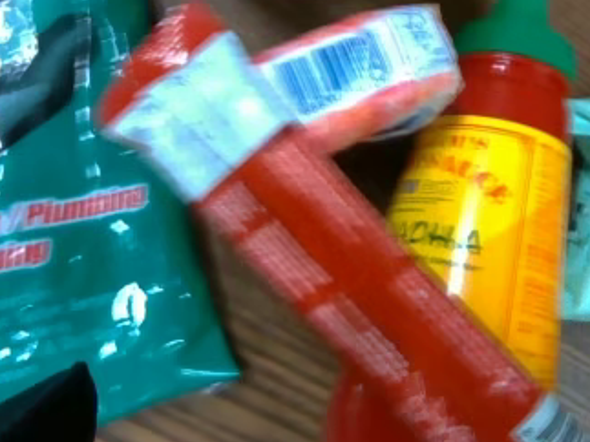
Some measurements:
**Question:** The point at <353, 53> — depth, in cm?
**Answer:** 13.6 cm

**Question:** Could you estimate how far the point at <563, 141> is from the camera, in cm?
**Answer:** 15.6 cm

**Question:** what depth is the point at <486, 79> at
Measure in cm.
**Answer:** 15.6 cm

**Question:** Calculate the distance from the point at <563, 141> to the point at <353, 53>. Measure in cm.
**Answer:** 6.6 cm

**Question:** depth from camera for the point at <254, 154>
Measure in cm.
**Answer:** 12.4 cm

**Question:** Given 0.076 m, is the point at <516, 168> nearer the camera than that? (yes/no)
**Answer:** No

